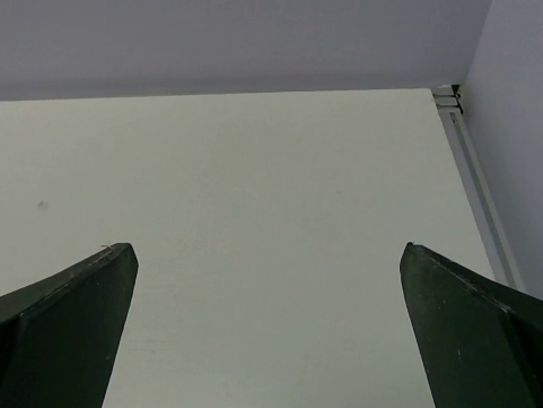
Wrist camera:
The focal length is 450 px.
Question: Is the distance from the camera to pixel (312,145) greater than the distance to pixel (479,373)? Yes or no?
Answer: yes

Question: Going by depth from the camera, is pixel (37,226) the nearer one relative to pixel (98,17)? Yes or no?
Answer: yes

Question: What is the distance between pixel (312,145) and pixel (98,17), measured point to point, in centimetres? Reply in plain English.
Answer: 41.3cm

Question: ok so pixel (497,376) and pixel (501,204), which one is further away from the camera in this shot
Reply in plain English.
Answer: Pixel (501,204) is deeper.

